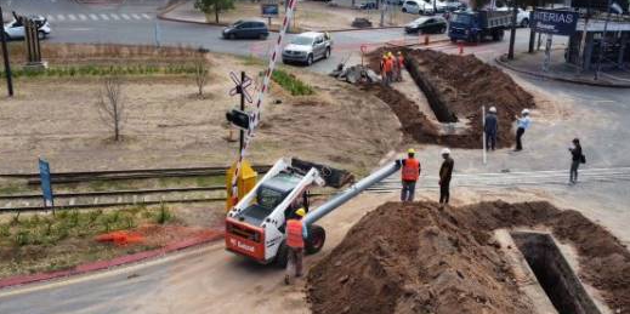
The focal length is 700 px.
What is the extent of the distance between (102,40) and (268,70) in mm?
28997

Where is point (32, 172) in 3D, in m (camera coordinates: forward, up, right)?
(19.42, -0.44, -7.99)

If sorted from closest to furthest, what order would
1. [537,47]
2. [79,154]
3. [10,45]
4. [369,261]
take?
[369,261] < [79,154] < [10,45] < [537,47]

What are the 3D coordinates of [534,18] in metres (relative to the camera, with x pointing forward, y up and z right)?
(37.62, 7.32, 11.63)

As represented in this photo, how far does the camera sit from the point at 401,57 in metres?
35.2

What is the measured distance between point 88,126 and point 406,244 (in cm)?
1434

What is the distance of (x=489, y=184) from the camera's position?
66.0 feet

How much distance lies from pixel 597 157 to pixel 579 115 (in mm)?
5539

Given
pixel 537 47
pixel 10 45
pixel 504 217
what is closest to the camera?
pixel 504 217

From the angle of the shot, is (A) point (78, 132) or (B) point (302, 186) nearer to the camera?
(B) point (302, 186)

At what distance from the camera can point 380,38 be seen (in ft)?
156

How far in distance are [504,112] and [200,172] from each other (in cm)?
1268

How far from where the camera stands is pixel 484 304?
11716mm

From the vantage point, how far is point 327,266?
46.0ft

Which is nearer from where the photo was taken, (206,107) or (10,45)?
(206,107)

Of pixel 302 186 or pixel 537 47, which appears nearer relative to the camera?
pixel 302 186

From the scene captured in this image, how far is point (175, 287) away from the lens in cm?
1364

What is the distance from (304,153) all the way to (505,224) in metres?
7.37

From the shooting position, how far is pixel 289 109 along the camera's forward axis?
27005mm

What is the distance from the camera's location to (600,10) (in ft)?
130

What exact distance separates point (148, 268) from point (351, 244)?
168 inches

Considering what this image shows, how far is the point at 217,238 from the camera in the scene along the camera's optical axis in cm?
1595

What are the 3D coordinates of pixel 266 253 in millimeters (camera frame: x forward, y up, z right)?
(13913, -1952, -977)
